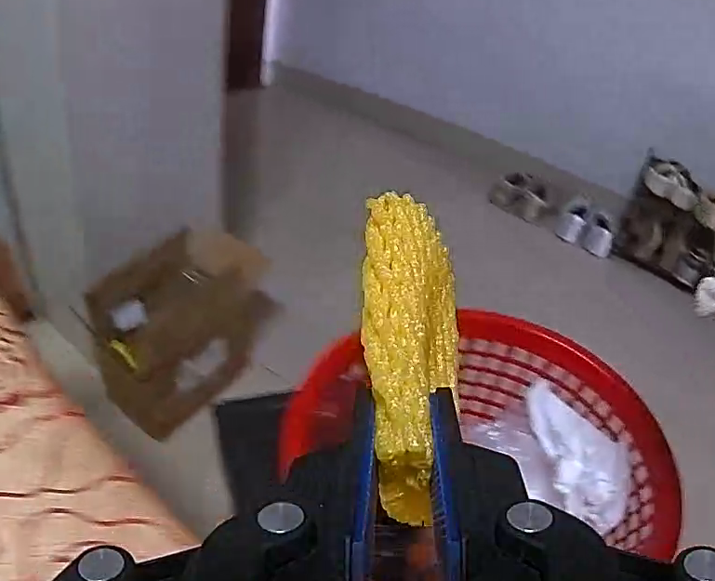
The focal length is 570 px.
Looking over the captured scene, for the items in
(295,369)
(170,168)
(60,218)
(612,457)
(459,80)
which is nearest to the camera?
(612,457)

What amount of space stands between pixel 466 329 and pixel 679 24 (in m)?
1.52

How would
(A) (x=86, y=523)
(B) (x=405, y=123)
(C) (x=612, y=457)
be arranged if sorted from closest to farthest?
(A) (x=86, y=523) → (C) (x=612, y=457) → (B) (x=405, y=123)

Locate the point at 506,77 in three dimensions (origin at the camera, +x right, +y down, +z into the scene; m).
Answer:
(0.483, -0.699, 1.747)

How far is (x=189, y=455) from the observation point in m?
0.97

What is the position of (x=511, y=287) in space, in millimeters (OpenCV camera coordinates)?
(392, -6, 1424)

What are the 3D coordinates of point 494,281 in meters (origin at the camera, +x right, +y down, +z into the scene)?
(0.348, -0.023, 1.437)

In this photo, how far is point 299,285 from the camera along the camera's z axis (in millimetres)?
1345

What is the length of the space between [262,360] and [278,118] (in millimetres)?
1160

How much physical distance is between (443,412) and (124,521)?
0.545 ft

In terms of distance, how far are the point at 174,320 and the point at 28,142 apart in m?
0.39

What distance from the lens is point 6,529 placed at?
19.2cm

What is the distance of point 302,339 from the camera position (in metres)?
1.21

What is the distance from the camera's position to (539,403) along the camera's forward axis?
1.023 feet

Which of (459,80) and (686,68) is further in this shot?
(459,80)

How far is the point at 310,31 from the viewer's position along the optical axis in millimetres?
2082

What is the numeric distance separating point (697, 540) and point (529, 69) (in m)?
1.44

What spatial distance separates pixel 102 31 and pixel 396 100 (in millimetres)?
1495

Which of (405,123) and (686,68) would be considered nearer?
(686,68)

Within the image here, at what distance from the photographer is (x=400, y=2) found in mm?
1811

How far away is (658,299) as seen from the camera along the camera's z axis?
1454 millimetres

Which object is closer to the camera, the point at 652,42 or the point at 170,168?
the point at 170,168

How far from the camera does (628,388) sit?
30.2cm
